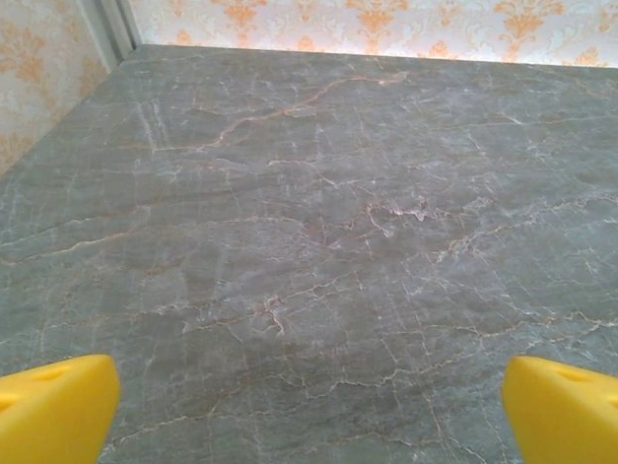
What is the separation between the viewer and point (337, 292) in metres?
0.206

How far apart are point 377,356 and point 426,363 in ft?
0.074

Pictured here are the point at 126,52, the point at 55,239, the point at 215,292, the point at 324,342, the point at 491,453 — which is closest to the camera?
the point at 491,453

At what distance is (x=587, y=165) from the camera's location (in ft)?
0.879

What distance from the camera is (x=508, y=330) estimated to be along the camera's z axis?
0.620 feet

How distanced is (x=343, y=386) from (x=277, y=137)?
0.195 meters

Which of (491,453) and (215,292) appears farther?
(215,292)

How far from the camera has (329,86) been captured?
1.148 feet

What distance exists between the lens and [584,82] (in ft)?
1.122

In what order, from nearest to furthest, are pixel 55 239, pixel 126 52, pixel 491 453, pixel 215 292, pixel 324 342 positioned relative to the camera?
pixel 491 453, pixel 324 342, pixel 215 292, pixel 55 239, pixel 126 52

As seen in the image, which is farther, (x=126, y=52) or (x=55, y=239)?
(x=126, y=52)

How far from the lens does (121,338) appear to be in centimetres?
19.1

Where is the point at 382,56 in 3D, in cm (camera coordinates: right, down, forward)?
(7.4, -17.5, 38.5)

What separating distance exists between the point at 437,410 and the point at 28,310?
211 millimetres

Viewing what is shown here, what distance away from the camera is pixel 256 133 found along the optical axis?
305mm

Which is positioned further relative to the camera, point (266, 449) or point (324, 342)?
point (324, 342)

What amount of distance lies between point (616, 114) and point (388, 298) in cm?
26.2

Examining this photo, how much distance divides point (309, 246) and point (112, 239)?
121 millimetres

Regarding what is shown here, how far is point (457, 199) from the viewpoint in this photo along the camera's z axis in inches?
9.81

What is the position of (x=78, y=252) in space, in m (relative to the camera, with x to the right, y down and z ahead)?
(-0.138, 0.012, 0.229)

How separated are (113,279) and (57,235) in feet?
0.190

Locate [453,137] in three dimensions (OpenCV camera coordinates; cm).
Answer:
(11.0, -7.2, 29.3)

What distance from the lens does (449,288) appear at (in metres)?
0.206
